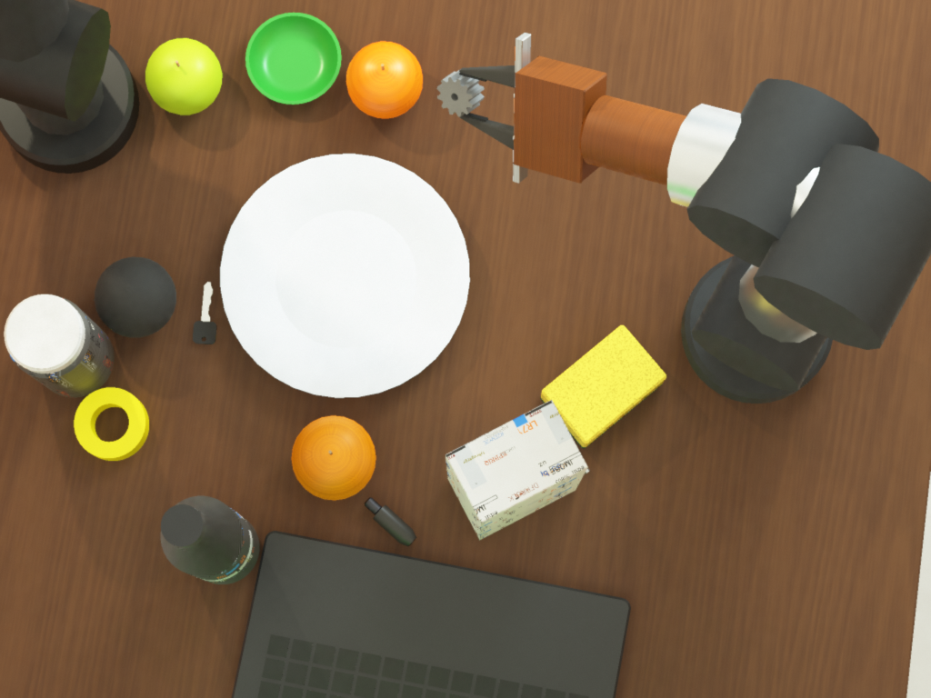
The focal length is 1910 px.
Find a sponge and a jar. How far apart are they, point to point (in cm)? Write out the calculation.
Sponge: at (604, 385), depth ≈ 156.7 cm
Jar: at (59, 345), depth ≈ 147.9 cm
Difference in the image plane ≈ 42.9 cm
Depth difference = 156.7 − 147.9 = 8.8 cm
Distance = √(difference in the image plane² + depth difference²) = √(42.9² + 8.8²) = 43.8 cm
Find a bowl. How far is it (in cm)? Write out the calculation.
Pixel: (293, 58)
Edge pixels: (260, 25), (326, 91)
Span in the image = √((326 − 260)² + (91 − 25)²) = 93 px
Actual span ≈ 8.1 cm
Depth = focal length × actual span / span in the image = 1910 × 8.1 / 93 = 166.4 cm
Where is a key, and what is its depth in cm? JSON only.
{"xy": [205, 323], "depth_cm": 160.9}
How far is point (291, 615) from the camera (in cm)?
155.8
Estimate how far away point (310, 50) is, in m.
1.649
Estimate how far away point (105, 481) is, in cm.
158.9
